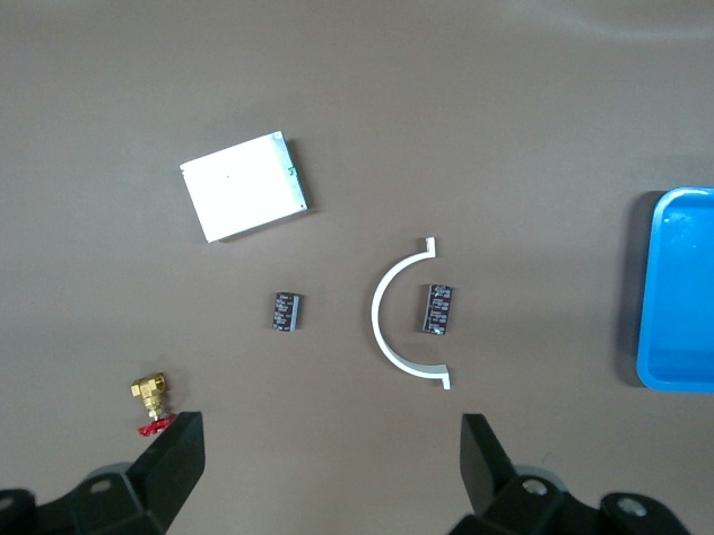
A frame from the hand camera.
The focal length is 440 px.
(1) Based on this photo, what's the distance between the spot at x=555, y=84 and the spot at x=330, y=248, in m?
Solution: 0.356 metres.
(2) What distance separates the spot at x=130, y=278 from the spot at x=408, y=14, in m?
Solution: 0.493 metres.
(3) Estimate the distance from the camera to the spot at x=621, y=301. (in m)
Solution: 0.581 metres.
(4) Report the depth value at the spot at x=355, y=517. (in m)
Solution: 0.611 metres.
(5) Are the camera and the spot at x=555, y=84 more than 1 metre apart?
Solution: No.
